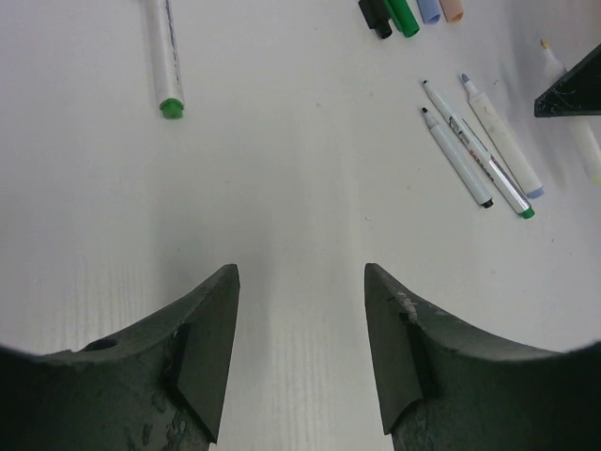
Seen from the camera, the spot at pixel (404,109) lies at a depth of 0.262 metres.
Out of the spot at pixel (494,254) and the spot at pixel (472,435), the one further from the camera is the spot at pixel (494,254).
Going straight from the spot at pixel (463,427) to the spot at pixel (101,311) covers 0.171 metres.
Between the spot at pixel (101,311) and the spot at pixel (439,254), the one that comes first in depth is the spot at pixel (101,311).
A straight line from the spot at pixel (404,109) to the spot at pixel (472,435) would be 0.238 metres long.
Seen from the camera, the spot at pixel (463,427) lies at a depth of 0.062 metres.
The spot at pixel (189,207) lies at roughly 0.200 metres from the camera.
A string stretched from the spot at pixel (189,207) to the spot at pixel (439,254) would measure 0.164 metres.
